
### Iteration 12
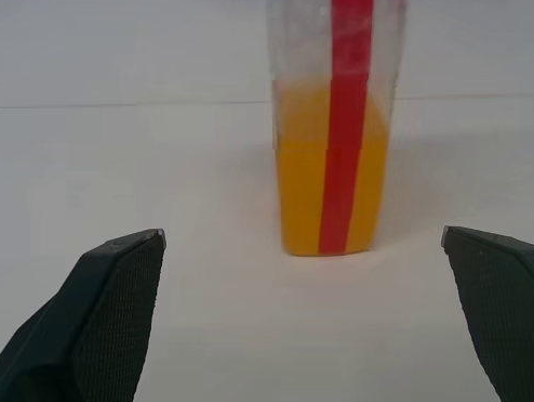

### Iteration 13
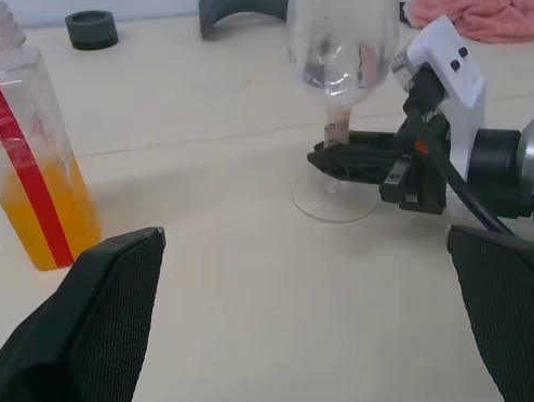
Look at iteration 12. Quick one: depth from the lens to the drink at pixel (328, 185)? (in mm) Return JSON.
{"answer_mm": 163}

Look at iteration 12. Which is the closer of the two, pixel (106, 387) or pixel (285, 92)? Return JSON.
{"answer": "pixel (106, 387)"}

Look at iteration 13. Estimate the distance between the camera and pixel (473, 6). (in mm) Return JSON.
{"answer_mm": 602}

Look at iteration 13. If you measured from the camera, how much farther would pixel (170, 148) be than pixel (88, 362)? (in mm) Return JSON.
{"answer_mm": 331}

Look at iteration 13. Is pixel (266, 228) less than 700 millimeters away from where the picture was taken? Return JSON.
{"answer": true}

